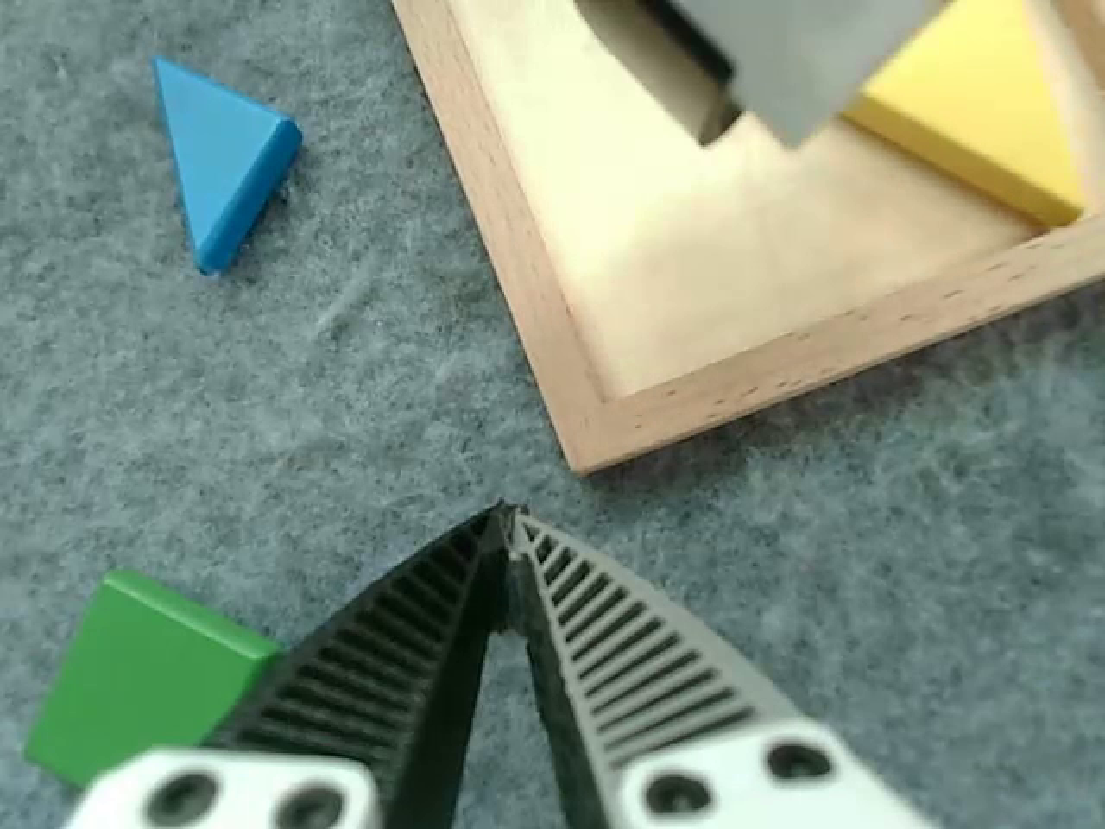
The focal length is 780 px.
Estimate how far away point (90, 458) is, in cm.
15.4
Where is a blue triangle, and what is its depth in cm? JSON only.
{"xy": [221, 145], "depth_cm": 15.0}
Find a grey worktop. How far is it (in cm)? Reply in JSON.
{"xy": [864, 572], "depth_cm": 12.9}
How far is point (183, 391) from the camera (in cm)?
15.3
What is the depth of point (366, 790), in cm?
7.0
